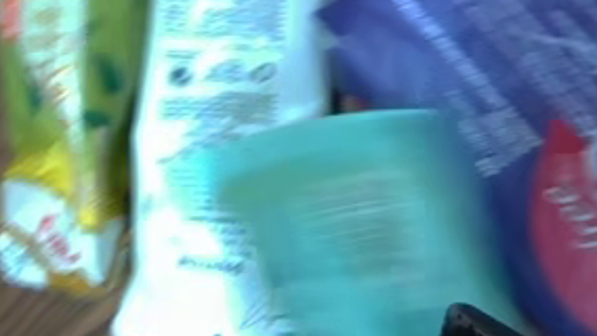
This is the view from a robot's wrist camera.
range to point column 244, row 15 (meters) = 0.201
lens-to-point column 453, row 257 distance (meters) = 0.184
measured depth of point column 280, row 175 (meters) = 0.190
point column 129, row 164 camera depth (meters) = 0.223
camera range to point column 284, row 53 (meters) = 0.205
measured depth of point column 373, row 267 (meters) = 0.188
